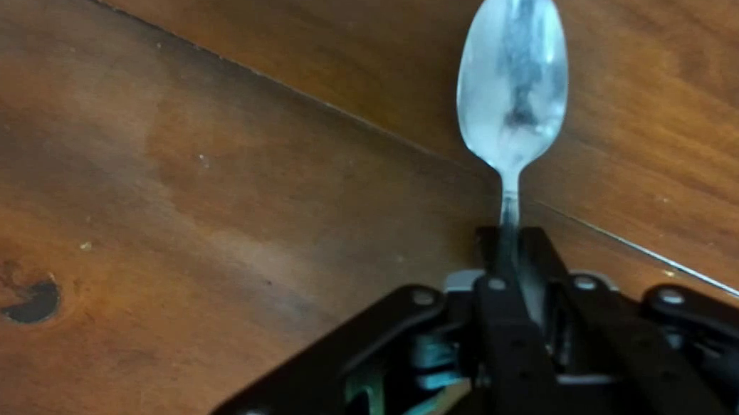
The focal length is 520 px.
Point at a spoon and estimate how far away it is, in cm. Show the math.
Position in the image: (514, 72)
Opposite edges: (459, 122), (557, 133)
Apparent span = sqrt((557 - 459)**2 + (133 - 122)**2) = 99 px
Physical span ~ 3.0 cm
Distance = focal length * physical span / apparent span = 520 * 3.0 / 99 = 15.8 cm
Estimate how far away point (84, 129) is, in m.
0.164
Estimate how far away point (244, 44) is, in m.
0.164
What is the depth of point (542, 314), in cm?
13.8
